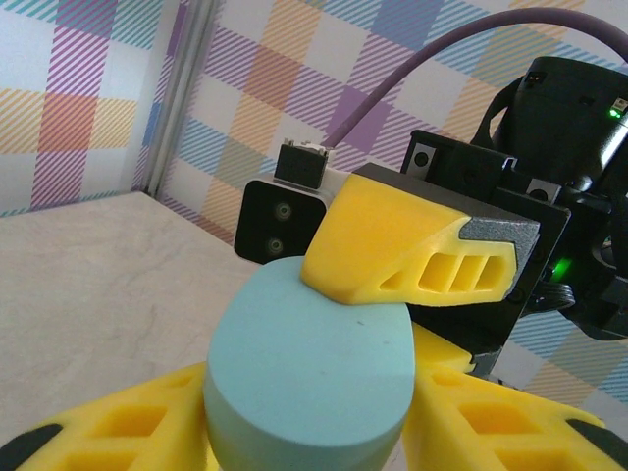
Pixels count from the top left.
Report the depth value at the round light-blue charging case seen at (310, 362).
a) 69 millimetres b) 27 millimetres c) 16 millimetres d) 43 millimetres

a

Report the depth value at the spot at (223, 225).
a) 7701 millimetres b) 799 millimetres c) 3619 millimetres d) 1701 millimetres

b

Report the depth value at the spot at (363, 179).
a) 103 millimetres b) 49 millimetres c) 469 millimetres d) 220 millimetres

a

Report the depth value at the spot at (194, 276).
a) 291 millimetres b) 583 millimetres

b

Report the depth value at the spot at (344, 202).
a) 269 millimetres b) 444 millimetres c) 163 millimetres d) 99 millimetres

d

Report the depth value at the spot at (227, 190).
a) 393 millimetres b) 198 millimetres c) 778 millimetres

c

